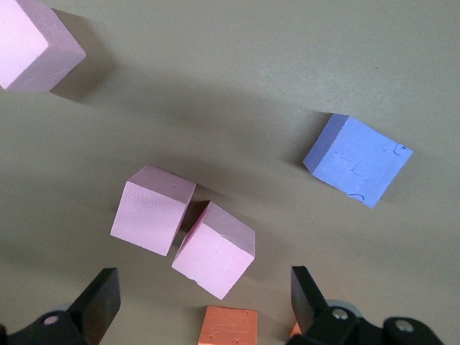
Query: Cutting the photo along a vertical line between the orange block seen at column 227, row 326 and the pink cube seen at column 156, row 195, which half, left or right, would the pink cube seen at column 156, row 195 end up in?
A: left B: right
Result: A
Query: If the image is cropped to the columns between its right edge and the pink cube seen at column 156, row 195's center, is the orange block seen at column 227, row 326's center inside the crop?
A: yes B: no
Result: A
